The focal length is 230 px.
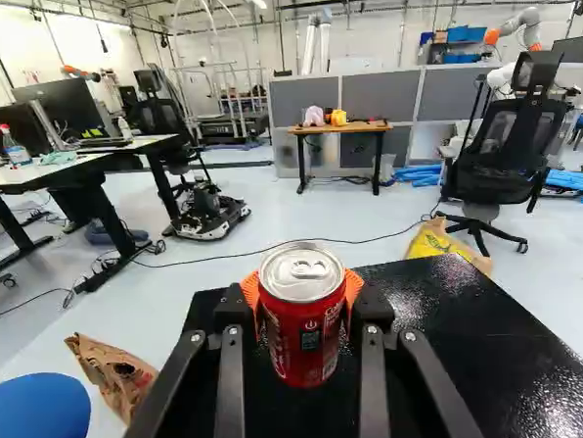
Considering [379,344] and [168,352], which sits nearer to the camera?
[379,344]

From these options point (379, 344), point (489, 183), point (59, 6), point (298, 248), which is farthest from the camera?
point (59, 6)

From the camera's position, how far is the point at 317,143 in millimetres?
2948

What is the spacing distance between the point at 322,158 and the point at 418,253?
188.1 centimetres

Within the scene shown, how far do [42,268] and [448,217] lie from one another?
3.287 meters

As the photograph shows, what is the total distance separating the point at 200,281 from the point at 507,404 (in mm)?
1610

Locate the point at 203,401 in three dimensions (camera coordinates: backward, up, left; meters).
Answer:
(-0.230, -0.188, 0.090)

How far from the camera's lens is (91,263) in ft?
6.106

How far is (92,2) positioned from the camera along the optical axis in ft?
18.519

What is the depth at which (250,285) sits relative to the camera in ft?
0.530

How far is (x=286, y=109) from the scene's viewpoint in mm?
2765

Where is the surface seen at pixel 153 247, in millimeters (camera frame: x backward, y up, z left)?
(-1949, -240, 1135)

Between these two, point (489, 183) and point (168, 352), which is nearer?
point (168, 352)

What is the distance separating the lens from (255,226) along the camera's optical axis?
2.167 metres

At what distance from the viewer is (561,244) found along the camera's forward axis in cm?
158.6

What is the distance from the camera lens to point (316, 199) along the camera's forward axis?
2.622 m

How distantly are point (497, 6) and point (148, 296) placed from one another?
30.127 feet

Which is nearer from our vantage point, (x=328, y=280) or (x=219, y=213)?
(x=328, y=280)

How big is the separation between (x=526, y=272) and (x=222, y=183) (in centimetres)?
322.1

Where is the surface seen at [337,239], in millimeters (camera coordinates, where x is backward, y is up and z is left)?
(-1903, -175, -388)

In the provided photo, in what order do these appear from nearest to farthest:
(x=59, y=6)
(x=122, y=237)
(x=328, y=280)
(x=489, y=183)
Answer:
(x=328, y=280), (x=489, y=183), (x=122, y=237), (x=59, y=6)

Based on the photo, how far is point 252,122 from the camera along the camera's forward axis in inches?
204.19

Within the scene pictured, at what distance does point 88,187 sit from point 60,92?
0.686 meters
